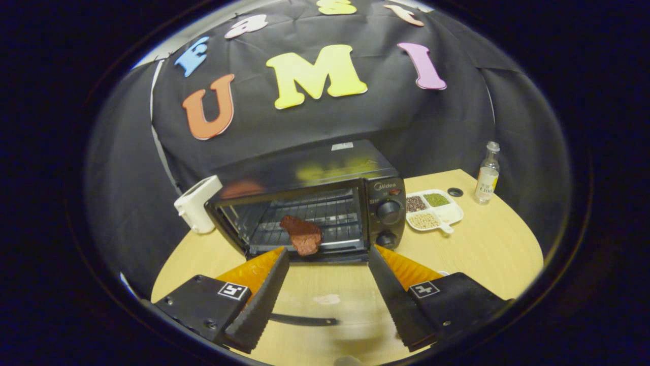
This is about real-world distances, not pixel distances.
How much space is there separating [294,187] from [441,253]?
31.0cm

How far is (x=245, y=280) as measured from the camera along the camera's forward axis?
79 millimetres

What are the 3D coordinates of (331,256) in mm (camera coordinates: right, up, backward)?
(4, -151, -278)

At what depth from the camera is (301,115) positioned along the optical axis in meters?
0.547

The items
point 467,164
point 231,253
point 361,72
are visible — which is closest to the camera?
point 231,253

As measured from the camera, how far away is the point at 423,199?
1.256 ft

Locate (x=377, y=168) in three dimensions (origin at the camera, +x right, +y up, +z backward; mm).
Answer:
(65, 27, -215)

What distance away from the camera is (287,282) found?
0.841ft

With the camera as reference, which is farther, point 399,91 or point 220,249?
point 399,91

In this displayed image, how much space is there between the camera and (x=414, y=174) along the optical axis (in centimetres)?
64.1

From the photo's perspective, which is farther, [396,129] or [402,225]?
[396,129]

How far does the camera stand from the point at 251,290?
7.0 cm

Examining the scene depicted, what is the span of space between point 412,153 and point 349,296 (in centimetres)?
61.3

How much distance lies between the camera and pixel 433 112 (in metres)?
0.507

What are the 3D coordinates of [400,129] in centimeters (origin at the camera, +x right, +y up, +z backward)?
(27.3, 24.9, -55.6)

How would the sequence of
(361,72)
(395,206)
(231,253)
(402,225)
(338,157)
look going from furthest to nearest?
(361,72), (231,253), (338,157), (402,225), (395,206)

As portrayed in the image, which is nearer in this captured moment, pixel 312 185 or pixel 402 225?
pixel 312 185

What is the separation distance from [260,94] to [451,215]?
0.772 metres

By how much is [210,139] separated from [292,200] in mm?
517

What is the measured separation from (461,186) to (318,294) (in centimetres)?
53.2

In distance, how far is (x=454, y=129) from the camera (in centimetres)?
53.0

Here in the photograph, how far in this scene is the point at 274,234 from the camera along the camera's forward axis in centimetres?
33.1

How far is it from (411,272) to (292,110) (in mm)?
627
